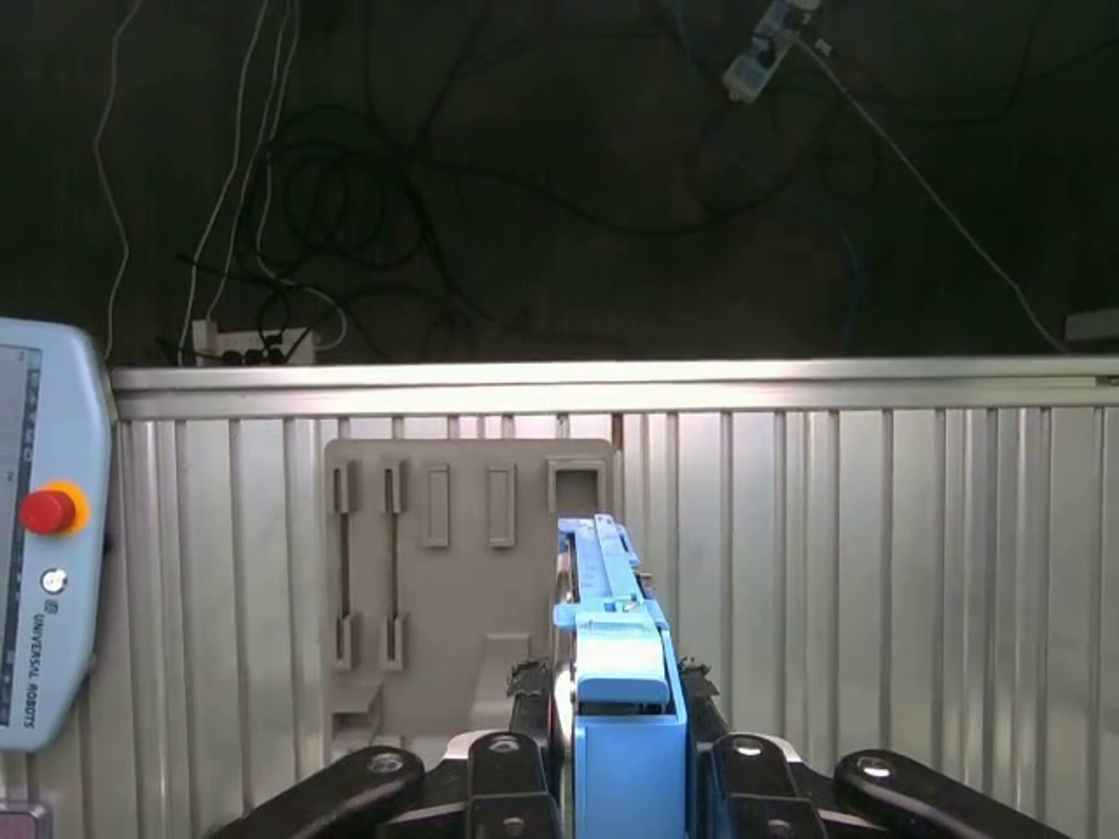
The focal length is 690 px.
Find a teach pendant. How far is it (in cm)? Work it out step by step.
Pixel: (35, 542)
Edges: (57, 325), (57, 734)
Size in pixels = 734 − 325 = 409 px
True size ≈ 28.1 cm
Depth = focal length × true size ÷ size in pixels = 690 × 28.1 ÷ 409 = 47.4 cm
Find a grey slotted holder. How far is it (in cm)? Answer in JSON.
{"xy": [455, 595], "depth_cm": 49.8}
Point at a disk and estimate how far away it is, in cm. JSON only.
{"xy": [604, 605], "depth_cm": 16.4}
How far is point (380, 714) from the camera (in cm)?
49.4
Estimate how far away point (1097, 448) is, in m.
0.51
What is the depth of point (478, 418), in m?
0.50
